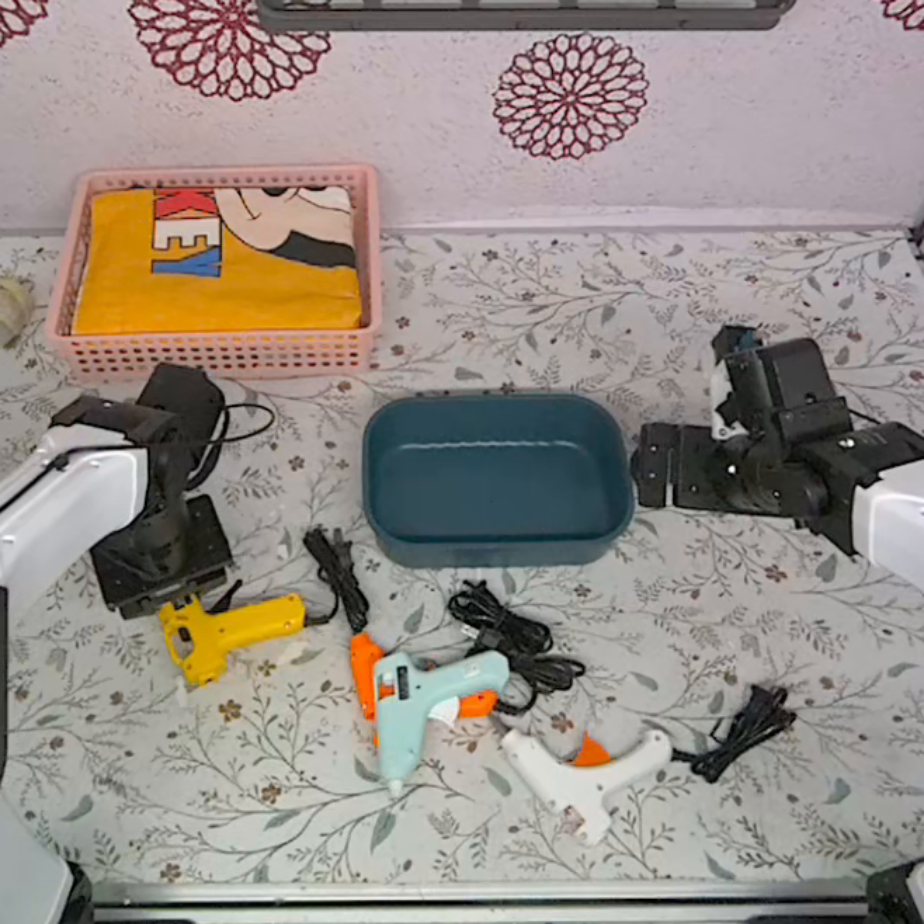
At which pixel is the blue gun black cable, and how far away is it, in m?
(527, 648), 0.891 m
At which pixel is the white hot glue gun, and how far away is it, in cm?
(577, 791), 82.7 cm
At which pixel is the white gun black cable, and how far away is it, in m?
(764, 712), 0.868 m
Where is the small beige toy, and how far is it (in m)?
(0, 309), 1.100 m
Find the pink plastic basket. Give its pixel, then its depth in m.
(297, 353), 1.075 m
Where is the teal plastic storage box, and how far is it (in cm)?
(445, 479), 103.1 cm
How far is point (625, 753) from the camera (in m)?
0.852
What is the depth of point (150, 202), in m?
1.163
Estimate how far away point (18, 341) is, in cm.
113.6
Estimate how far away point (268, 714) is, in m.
0.882
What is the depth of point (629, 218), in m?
1.280
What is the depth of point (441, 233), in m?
1.251
